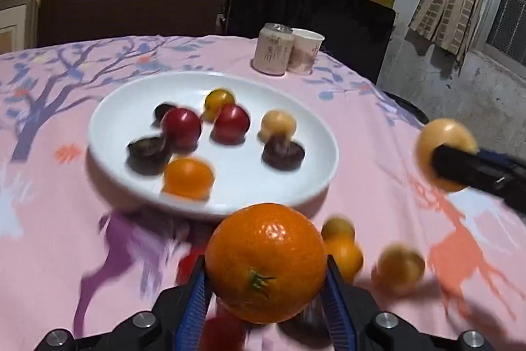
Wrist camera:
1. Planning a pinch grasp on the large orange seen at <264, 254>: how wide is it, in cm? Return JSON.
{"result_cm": 4.2}
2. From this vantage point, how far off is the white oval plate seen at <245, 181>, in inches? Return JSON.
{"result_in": 11.0}
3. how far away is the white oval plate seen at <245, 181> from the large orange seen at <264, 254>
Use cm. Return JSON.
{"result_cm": 18.9}
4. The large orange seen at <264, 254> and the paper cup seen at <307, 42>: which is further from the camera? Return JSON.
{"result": "paper cup"}
